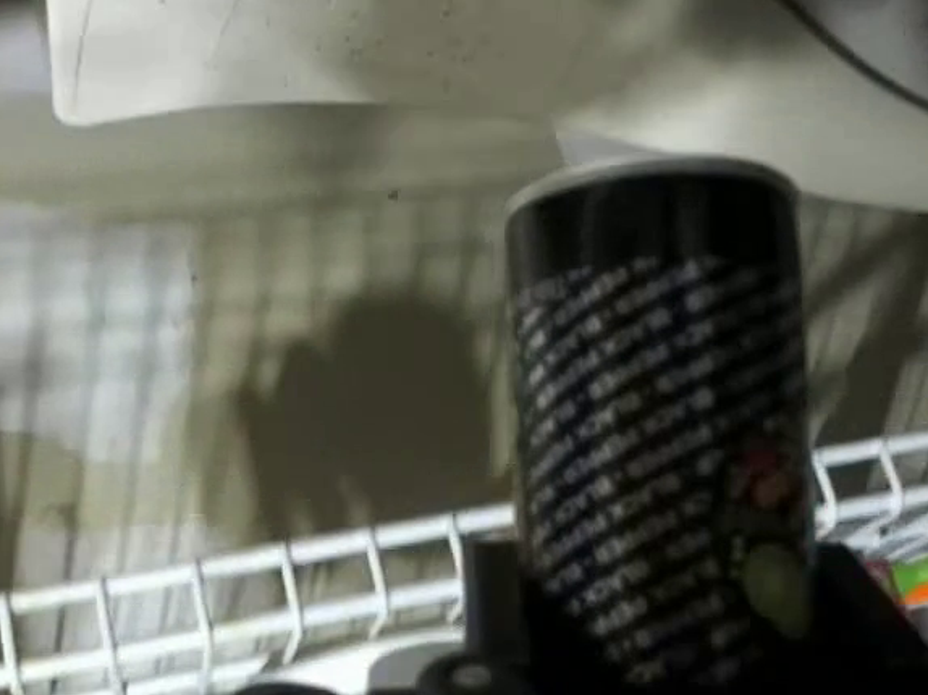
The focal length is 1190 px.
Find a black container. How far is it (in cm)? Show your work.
Position in the image: (652, 246)
Endpoints: (648, 161), (673, 682)
Apparent span = √((673 − 648)² + (682 − 161)²) = 522 px
Real span ≈ 6.5 cm
Distance = focal length × real span / apparent span = 1190 × 6.5 / 522 = 14.8 cm
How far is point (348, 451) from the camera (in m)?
0.727
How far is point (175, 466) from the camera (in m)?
0.701
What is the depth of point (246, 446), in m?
0.714
